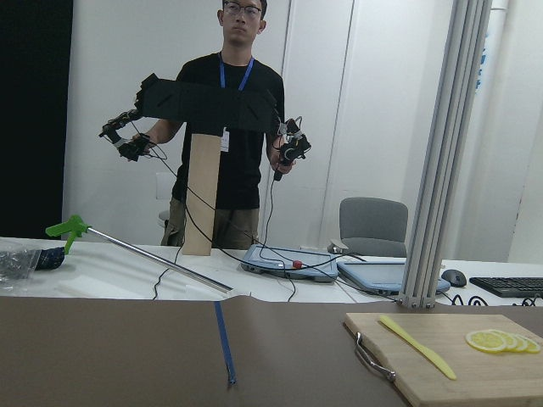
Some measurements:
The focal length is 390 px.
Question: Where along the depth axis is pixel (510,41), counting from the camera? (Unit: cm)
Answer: Depth: 249 centimeters.

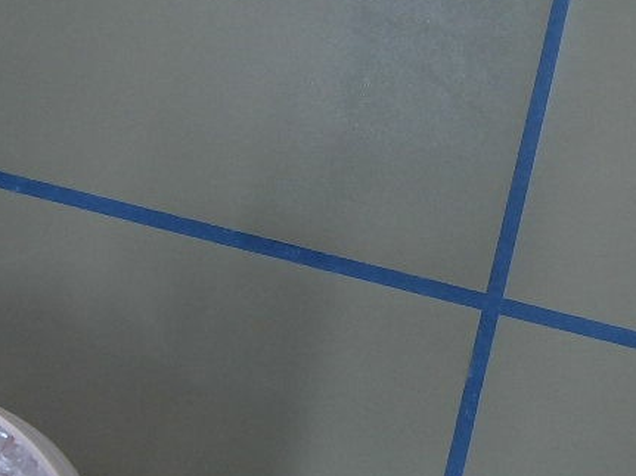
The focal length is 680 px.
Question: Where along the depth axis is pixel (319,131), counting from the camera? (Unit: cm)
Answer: Depth: 42 centimeters.

